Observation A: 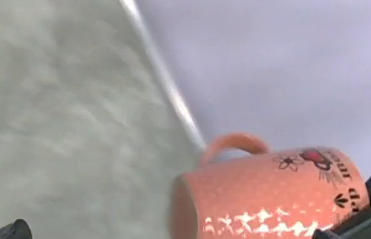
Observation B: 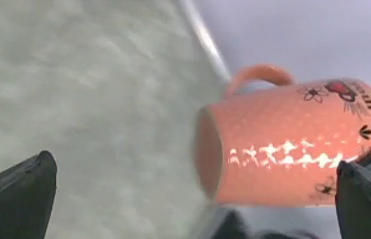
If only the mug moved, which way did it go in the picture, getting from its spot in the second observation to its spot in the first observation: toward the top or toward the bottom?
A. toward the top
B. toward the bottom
B

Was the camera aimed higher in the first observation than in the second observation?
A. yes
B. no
A

